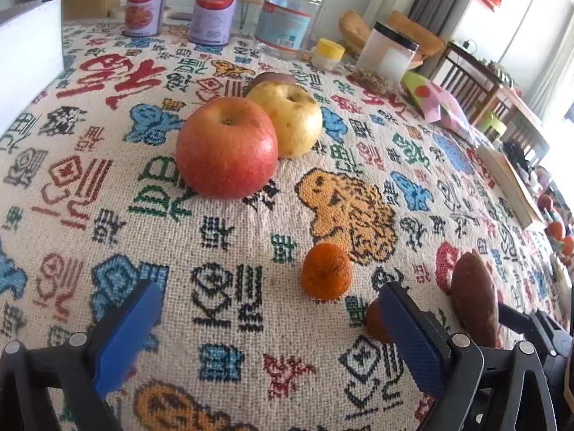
Let's figure out how wide the red apple near (227,142) is. Use centimeters. Roughly is fine. Format: JSON -> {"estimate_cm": 6}
From the camera's point of view, which is nearer: the yellow apple near (294,113) or the red apple near (227,142)? Format: JSON -> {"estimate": "red apple"}
What's the as-the-crow-flies distance from the yellow apple near (294,113) to the red apple near (227,142)? Use centimeters. Roughly is fine. Format: JSON -> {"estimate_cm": 7}
